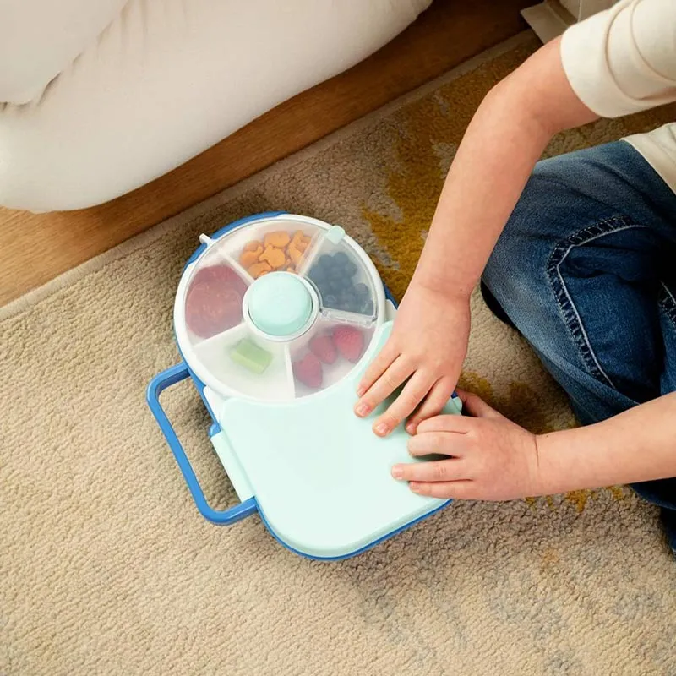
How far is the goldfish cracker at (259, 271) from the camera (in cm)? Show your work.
Edges: (249, 275), (269, 265)
Physical span ≈ 2.2 cm
Apparent span = √((269 - 249)² + (275 - 265)²) = 22 px
Focal length ≈ 740 px
Distance from the camera = focal length · physical span / apparent span = 740 · 2.2 / 22 = 74.0 cm
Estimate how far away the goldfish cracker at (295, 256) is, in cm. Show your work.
Edges: (294, 248), (294, 268)
Physical span ≈ 2.0 cm
Apparent span = 268 - 248 = 20 px
Distance from the camera = focal length · physical span / apparent span = 740 · 2.0 / 20 = 74.0 cm
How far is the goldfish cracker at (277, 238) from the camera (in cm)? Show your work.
Edges: (263, 239), (290, 239)
Physical span ≈ 2.7 cm
Apparent span = 290 - 263 = 27 px
Distance from the camera = focal length · physical span / apparent span = 740 · 2.7 / 27 = 74.0 cm
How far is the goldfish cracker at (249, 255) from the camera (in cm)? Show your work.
Edges: (257, 242), (246, 268)
Physical span ≈ 2.7 cm
Apparent span = √((257 - 246)² + (268 - 242)²) = 28 px
Distance from the camera = focal length · physical span / apparent span = 740 · 2.7 / 28 = 71.4 cm
